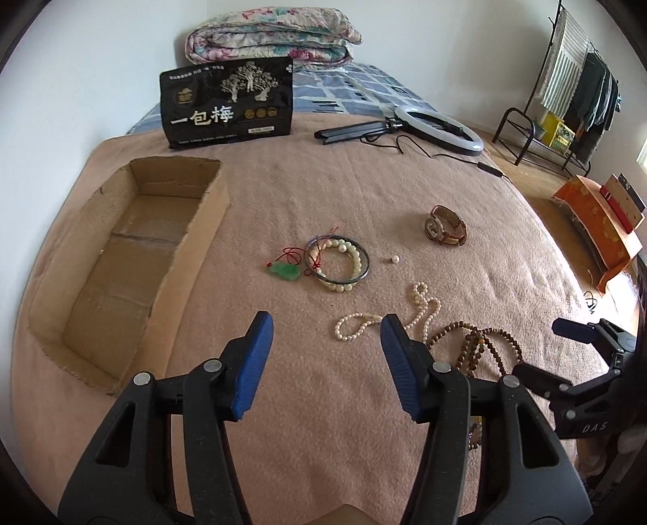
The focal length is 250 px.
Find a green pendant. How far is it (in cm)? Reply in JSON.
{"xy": [290, 272], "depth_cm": 24.4}
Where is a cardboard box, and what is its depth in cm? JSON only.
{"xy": [115, 286], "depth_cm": 19.8}
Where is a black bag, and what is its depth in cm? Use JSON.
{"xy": [232, 101], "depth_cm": 34.4}
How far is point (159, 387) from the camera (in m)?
0.061
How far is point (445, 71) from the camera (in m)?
1.245
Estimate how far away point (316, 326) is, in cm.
21.4
